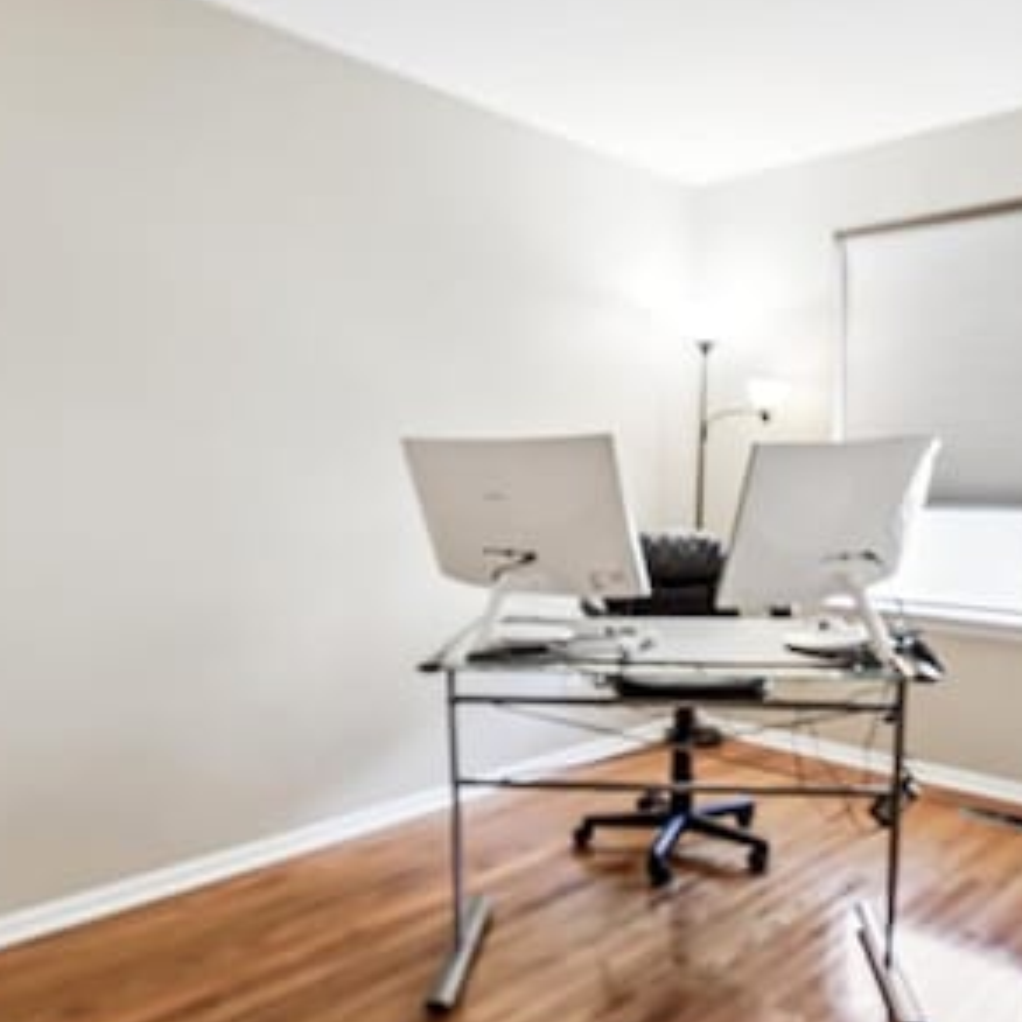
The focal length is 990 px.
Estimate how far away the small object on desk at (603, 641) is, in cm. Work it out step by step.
Edge pixels: (561, 647), (654, 641)
Real size ≈ 23.2 cm
Size in the image = √((654 - 561)² + (647 - 641)²) = 93 px
Distance = focal length × real size / size in the image = 990 × 23.2 / 93 = 247.0 cm
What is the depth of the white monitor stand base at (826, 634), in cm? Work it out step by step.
Edge pixels: (784, 639), (869, 639)
Real size ≈ 21.8 cm
Size in the image = 869 - 784 = 85 px
Distance = focal length × real size / size in the image = 990 × 21.8 / 85 = 253.9 cm
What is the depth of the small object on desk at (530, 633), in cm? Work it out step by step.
Edge pixels: (492, 631), (576, 631)
Real size ≈ 22.2 cm
Size in the image = 576 - 492 = 84 px
Distance = focal length × real size / size in the image = 990 × 22.2 / 84 = 261.6 cm
